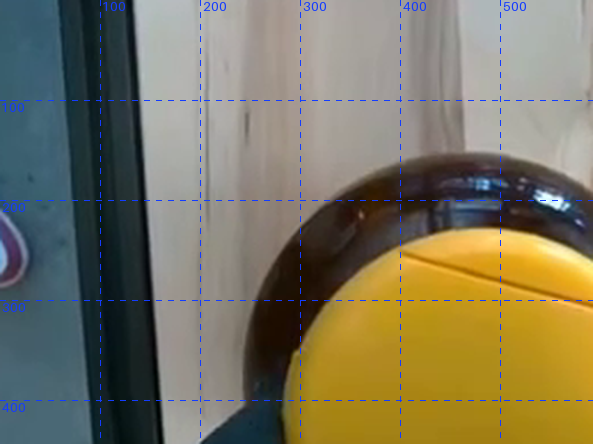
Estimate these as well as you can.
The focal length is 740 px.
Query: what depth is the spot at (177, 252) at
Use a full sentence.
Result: The camera sees the spot at (177, 252) at a depth of 229 millimeters.
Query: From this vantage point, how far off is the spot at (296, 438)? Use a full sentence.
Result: The z-distance from the camera to the spot at (296, 438) is 85 millimeters.
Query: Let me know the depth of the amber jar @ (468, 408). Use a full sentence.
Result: The distance from the camera to the amber jar @ (468, 408) is 81 millimeters.
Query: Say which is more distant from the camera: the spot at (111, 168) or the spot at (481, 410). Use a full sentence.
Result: Out of the spot at (111, 168) and the spot at (481, 410), the one further from the camera is the spot at (111, 168).
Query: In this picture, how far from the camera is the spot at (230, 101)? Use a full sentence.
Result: The scene depth at the spot at (230, 101) is 228 millimeters.
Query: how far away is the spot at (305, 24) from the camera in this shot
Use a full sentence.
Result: The depth of the spot at (305, 24) is 225 millimeters.
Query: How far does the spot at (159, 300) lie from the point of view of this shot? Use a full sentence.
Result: The spot at (159, 300) is at a depth of 229 millimeters.
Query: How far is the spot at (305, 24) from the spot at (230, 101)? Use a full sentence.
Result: The segment joining the spot at (305, 24) and the spot at (230, 101) has a length of 32 millimeters.
